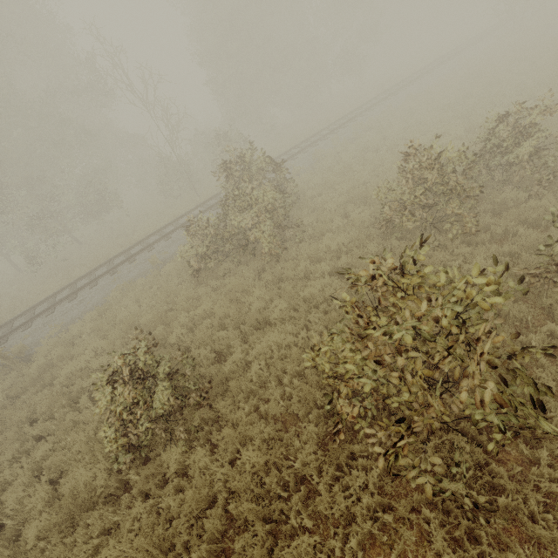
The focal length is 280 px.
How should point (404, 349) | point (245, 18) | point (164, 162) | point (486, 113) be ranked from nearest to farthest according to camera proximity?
point (404, 349), point (486, 113), point (164, 162), point (245, 18)

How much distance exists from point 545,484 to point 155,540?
566cm

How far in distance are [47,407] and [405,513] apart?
9.45m

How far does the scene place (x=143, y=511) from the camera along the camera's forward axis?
5.13m

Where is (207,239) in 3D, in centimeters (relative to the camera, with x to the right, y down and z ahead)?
(-264, -145, 1023)

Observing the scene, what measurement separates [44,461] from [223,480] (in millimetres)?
4969

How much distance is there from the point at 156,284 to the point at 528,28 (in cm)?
3482

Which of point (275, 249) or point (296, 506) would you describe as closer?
point (296, 506)

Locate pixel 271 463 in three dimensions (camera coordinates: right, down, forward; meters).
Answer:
(-0.12, 3.09, 4.68)

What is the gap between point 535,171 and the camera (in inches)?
294

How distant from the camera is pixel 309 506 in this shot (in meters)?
4.39

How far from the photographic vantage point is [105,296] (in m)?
12.5

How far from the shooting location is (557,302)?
541 centimetres

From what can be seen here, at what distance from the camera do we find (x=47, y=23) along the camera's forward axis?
21406 millimetres

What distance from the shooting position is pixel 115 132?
86.4 ft

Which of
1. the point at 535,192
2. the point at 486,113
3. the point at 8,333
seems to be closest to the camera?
the point at 535,192

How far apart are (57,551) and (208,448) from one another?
9.35 feet

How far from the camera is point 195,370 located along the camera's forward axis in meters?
6.93

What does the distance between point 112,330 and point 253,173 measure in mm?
8376

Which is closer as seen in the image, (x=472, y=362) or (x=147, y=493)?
(x=472, y=362)

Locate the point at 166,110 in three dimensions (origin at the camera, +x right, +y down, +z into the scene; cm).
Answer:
(-715, -1077, 1781)

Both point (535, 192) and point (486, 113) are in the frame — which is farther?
point (486, 113)
